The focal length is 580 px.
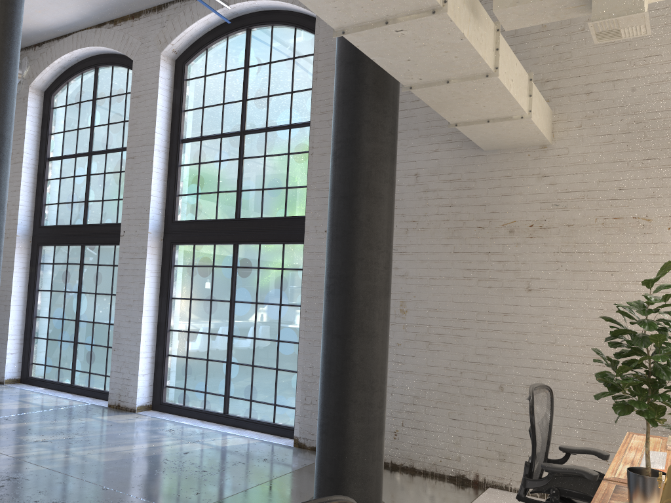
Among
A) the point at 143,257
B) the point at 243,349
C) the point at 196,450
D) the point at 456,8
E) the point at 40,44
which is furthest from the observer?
the point at 40,44

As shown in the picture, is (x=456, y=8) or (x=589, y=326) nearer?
(x=456, y=8)

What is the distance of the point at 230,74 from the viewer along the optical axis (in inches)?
295

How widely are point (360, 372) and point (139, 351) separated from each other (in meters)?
4.23

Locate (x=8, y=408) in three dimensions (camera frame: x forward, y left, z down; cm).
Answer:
(734, 413, 187)

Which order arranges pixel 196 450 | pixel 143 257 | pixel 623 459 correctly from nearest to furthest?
pixel 623 459 < pixel 196 450 < pixel 143 257

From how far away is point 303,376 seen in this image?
20.2 feet

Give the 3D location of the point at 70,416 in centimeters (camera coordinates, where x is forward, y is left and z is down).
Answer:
(707, 322, 190)

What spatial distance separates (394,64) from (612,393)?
2.18 metres

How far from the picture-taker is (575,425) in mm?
4759

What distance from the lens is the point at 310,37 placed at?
6.88 m

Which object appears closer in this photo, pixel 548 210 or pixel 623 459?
pixel 623 459

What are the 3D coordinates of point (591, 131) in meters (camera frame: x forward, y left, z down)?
(4.88, -2.15, -1.08)

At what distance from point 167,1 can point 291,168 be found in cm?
305

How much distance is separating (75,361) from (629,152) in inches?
306

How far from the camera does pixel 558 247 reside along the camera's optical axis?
16.2 ft

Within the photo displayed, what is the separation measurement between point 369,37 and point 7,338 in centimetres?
832

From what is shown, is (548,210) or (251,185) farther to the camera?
(251,185)

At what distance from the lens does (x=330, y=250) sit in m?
4.47

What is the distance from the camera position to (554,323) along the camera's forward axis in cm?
491

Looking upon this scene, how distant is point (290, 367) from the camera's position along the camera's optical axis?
6.65 meters

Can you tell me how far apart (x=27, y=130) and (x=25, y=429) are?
5.18m

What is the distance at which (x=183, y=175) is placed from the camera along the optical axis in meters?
7.80
